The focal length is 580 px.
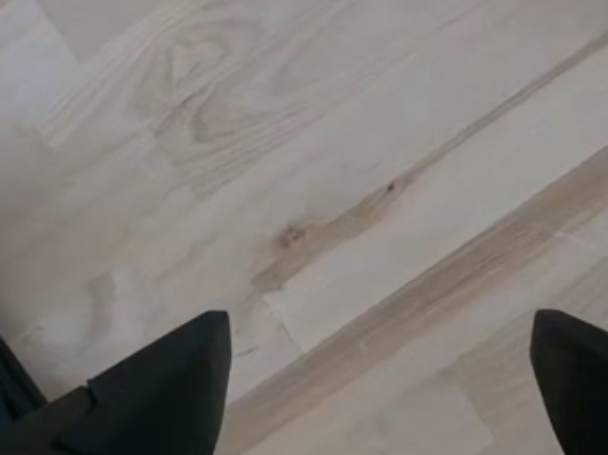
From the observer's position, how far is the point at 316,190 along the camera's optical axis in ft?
0.976

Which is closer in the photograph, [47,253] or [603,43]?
[603,43]

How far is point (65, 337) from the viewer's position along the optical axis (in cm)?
31.2

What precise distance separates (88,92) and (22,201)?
0.220ft

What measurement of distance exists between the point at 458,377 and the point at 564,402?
21.2 centimetres

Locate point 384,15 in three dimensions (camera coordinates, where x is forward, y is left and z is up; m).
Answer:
(0.290, -0.041, 0.106)

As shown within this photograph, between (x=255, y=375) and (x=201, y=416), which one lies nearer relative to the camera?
(x=201, y=416)

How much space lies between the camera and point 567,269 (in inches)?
11.35

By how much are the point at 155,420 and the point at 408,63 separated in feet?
0.827

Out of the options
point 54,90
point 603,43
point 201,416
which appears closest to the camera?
point 201,416

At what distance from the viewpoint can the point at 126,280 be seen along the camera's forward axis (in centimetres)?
30.8

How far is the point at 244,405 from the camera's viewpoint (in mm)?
306

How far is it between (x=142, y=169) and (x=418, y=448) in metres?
0.205

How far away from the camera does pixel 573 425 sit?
0.090 meters

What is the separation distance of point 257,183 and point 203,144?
0.034 metres

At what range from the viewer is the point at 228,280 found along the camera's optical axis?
0.304 m

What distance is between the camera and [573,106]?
284mm

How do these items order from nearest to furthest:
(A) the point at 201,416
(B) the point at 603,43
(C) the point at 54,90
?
(A) the point at 201,416, (B) the point at 603,43, (C) the point at 54,90

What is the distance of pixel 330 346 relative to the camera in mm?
301

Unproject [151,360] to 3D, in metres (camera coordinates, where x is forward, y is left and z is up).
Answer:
(0.083, 0.022, -0.019)

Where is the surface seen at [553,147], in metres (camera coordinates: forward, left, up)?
(0.286, -0.125, 0.040)

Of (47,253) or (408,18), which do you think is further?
(47,253)

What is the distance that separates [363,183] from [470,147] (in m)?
0.057
